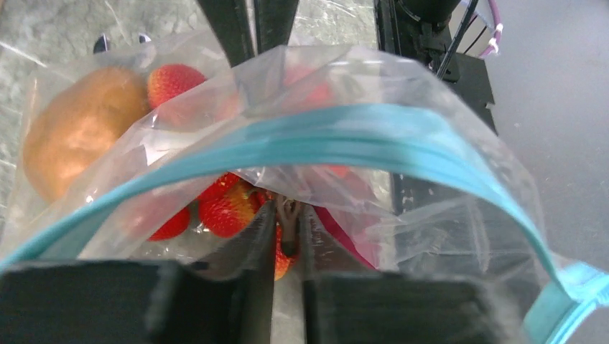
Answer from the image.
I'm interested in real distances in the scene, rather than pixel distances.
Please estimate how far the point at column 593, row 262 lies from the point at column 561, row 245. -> About 33 mm
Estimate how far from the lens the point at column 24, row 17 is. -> About 252 mm
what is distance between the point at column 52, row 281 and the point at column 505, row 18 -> About 528 mm
